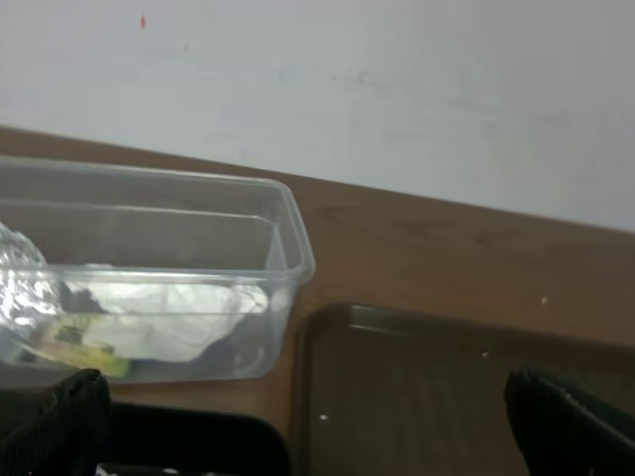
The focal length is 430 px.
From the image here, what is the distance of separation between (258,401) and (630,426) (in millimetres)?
246

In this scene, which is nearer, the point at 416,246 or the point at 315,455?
the point at 315,455

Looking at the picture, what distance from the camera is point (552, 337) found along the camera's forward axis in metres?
0.398

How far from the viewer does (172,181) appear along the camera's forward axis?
0.333 meters

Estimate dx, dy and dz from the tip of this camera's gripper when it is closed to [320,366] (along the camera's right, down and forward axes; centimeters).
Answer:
(0.6, 6.1, 22.2)

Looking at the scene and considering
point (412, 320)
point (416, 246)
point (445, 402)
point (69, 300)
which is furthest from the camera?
point (416, 246)

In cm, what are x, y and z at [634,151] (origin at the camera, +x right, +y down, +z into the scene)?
(44.3, -12.1, 60.8)

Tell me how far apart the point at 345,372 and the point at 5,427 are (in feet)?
0.883

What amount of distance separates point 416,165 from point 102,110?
44.1 centimetres

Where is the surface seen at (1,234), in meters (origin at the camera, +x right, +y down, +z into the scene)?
(-0.216, -0.002, 0.285)

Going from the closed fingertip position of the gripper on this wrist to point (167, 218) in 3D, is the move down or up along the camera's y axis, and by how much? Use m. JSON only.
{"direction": "up", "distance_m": 0.049}

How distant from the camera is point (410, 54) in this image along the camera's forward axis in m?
0.544

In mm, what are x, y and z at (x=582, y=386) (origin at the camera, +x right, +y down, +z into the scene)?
(217, 122, 355)

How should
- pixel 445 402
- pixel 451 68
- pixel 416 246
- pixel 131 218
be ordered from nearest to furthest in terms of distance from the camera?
1. pixel 445 402
2. pixel 131 218
3. pixel 416 246
4. pixel 451 68

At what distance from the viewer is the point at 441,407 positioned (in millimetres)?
306

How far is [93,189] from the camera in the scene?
0.326 m

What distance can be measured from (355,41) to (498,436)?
458 millimetres

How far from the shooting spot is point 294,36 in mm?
533

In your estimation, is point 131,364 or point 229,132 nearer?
point 131,364

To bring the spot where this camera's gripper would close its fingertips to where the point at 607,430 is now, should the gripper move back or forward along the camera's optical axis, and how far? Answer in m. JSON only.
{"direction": "back", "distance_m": 0.030}

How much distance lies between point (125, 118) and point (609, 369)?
0.623 m

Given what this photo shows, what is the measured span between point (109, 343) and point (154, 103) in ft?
1.294

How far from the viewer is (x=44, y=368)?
0.857ft

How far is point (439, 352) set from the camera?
355 mm

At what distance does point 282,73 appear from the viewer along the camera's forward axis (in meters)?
0.555

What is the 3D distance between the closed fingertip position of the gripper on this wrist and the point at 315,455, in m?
0.189
